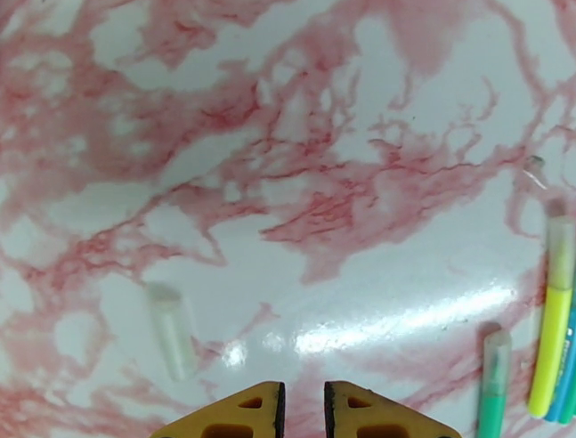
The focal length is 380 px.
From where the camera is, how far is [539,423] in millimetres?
189

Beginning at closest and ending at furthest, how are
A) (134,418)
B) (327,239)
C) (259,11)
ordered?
(259,11) < (327,239) < (134,418)

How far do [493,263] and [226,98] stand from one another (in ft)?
0.454

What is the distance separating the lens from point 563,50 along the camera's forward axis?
13.1cm

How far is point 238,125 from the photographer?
141mm

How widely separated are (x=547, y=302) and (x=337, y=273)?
0.378 feet

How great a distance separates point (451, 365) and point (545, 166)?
0.360 feet

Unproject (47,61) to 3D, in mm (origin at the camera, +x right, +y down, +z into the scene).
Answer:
(-110, -69, 131)

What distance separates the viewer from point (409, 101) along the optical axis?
0.139 metres

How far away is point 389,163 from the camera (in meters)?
0.145

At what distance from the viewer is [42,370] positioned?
170 mm

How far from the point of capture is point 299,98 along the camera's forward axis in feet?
0.455

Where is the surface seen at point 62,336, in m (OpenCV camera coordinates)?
(-0.119, 0.062, 0.164)

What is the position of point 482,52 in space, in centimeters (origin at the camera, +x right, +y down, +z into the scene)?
(8.2, -7.1, 13.3)

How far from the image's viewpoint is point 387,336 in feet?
0.539

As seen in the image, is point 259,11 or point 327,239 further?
point 327,239

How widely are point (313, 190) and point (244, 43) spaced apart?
0.064 m

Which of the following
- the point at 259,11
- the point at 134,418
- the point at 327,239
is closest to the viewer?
the point at 259,11

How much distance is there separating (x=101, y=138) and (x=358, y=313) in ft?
0.438

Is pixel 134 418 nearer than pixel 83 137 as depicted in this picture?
No

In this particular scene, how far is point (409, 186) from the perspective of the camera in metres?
0.148

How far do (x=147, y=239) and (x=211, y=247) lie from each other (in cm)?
2.8
